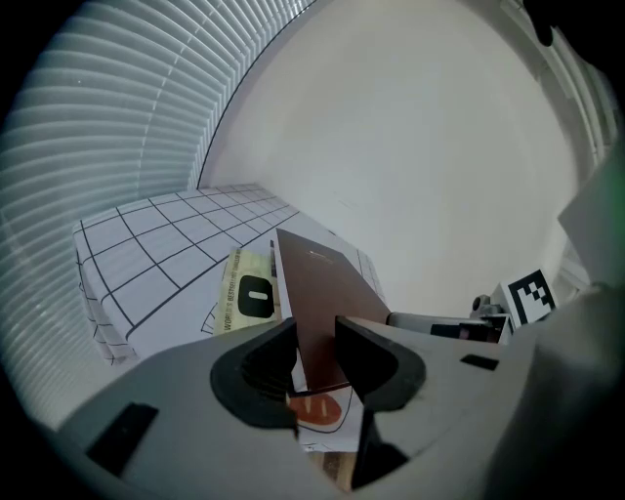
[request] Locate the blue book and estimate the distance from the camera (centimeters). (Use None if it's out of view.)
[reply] None
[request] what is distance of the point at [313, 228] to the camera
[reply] 53.2 cm.
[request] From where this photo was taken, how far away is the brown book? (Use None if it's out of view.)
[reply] 13.1 cm.
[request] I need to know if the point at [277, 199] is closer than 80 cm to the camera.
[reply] Yes.
